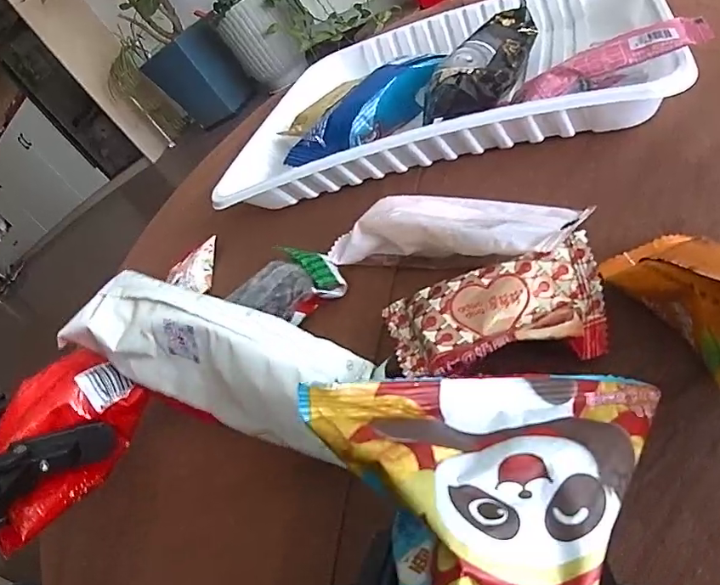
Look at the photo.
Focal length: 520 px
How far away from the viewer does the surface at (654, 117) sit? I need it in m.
Somewhere near 0.207 m.

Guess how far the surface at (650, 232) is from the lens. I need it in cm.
The surface at (650, 232) sits about 16.5 cm away.

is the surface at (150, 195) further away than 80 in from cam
Yep

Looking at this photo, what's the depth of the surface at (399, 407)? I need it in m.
Around 0.094 m.

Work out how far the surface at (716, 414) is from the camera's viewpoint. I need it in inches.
The surface at (716, 414) sits about 4.4 in away.

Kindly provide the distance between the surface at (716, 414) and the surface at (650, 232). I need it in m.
Somewhere around 0.077 m.

